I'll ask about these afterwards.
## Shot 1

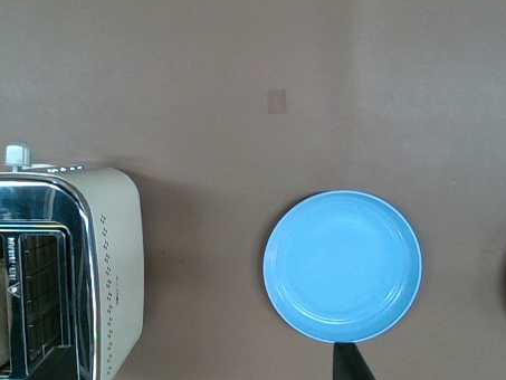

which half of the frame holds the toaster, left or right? left
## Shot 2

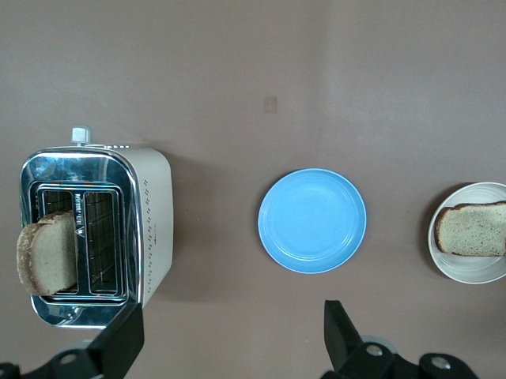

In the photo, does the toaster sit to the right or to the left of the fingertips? left
